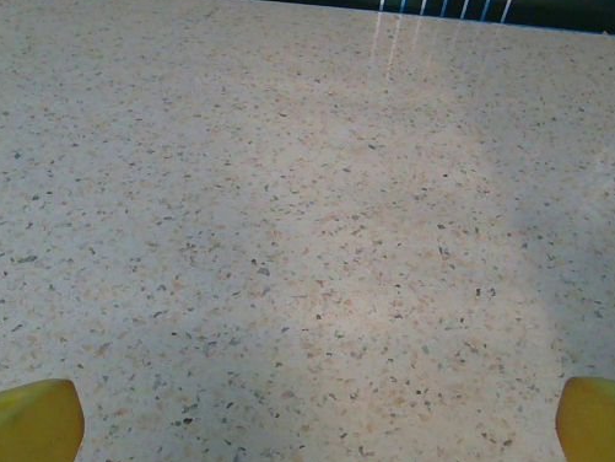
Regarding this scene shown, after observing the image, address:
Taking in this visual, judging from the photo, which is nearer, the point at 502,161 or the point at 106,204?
the point at 106,204

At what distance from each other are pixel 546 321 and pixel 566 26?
0.348 metres

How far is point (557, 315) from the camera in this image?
20.7 cm

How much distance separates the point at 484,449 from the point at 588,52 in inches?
13.82

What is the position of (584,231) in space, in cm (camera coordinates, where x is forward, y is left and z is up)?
(24.3, -14.2, 0.0)

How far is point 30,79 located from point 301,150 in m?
0.180

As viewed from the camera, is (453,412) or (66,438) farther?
(453,412)

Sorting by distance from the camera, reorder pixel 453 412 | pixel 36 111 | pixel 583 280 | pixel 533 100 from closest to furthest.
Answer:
pixel 453 412 → pixel 583 280 → pixel 36 111 → pixel 533 100

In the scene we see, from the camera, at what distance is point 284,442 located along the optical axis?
0.537 feet

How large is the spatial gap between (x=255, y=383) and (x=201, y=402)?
0.020 metres

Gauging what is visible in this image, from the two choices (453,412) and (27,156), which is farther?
(27,156)

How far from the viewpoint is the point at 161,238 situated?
21.9cm

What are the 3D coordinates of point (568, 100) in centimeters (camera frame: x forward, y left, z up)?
(33.0, -18.2, 9.1)

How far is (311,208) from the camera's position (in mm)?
240

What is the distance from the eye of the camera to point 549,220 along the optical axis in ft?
0.808

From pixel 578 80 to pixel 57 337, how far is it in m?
0.373

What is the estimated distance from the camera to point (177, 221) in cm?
22.8

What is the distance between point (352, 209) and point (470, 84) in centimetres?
16.0

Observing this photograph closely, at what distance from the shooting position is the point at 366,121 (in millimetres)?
294

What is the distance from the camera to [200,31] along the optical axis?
1.168 feet

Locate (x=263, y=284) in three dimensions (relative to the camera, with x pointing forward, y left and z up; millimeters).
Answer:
(207, 19, -23)

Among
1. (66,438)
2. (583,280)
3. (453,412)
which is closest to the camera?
(66,438)

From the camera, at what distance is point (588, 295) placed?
21.5 cm
